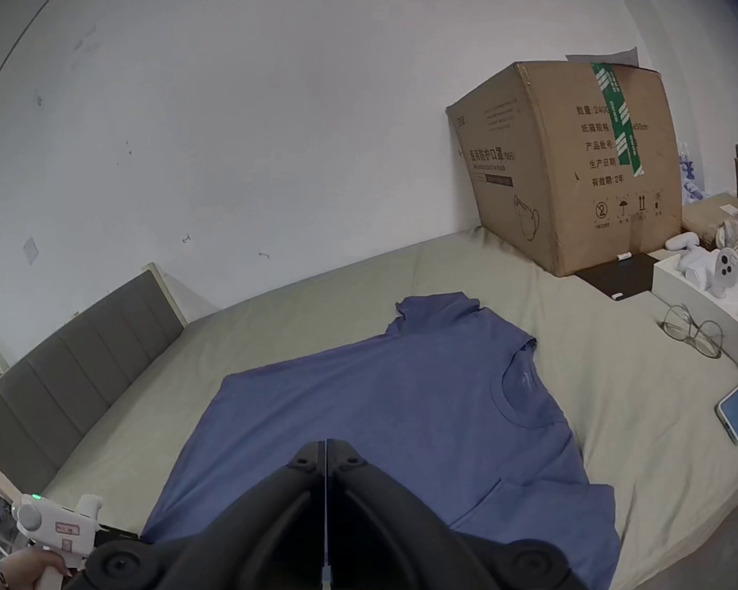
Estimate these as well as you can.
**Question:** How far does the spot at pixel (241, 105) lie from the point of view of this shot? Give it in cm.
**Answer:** 98.1

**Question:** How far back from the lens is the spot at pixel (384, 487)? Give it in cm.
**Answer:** 7.1

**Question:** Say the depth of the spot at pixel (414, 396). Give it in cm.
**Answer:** 45.7

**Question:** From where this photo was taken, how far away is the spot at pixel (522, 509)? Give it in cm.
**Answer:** 24.0

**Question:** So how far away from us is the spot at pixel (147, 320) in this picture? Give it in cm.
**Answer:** 108.2

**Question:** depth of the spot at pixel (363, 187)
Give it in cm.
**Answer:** 114.5

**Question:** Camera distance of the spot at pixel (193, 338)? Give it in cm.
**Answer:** 108.5

